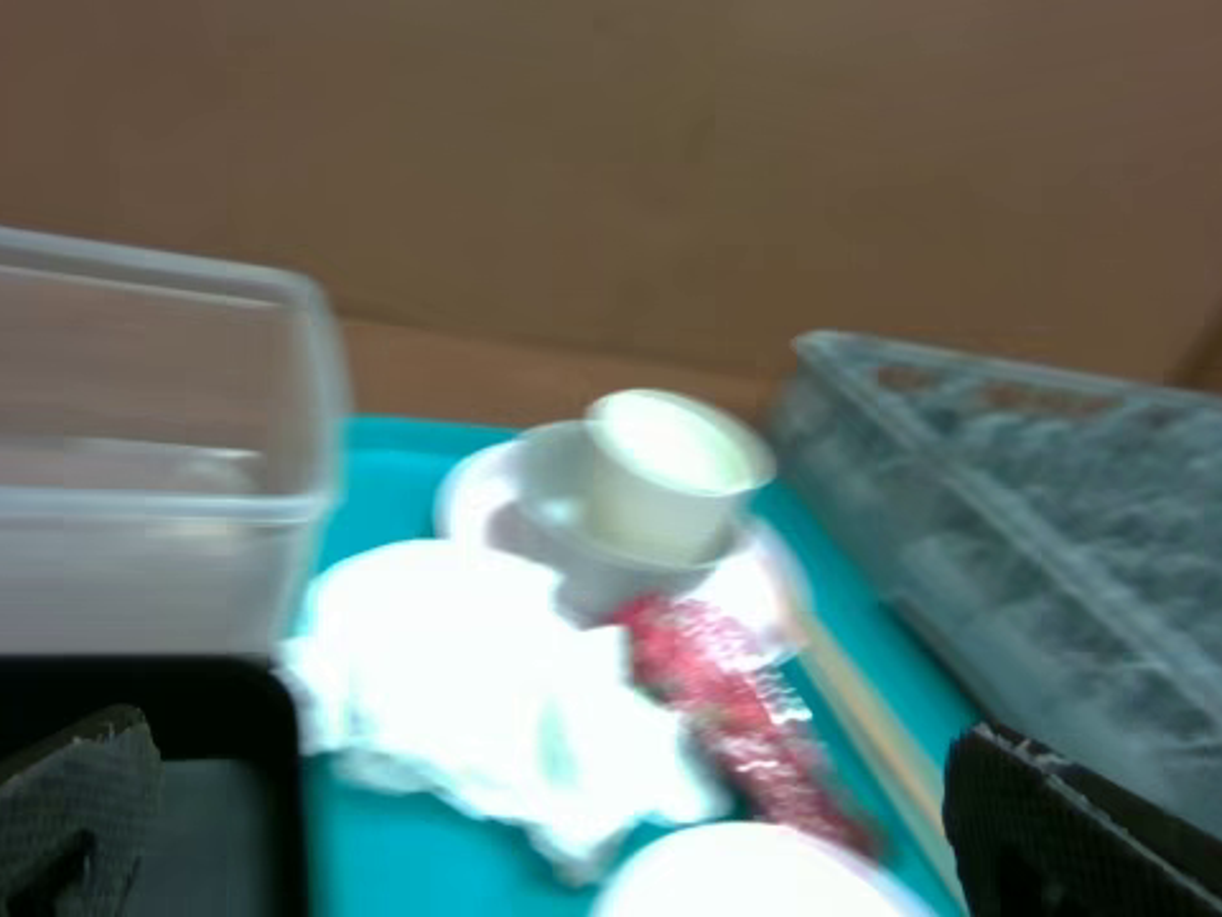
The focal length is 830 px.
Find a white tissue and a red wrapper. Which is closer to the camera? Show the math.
White tissue: at (469, 701), depth ≈ 28.3 cm
Red wrapper: at (696, 661), depth ≈ 32.4 cm
Compare the depths: 28.3 < 32.4
Closer to the camera: white tissue
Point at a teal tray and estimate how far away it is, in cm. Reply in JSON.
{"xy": [403, 857], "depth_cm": 26.6}
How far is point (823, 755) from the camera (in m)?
0.354
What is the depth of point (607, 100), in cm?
56.9
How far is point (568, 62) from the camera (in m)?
0.549
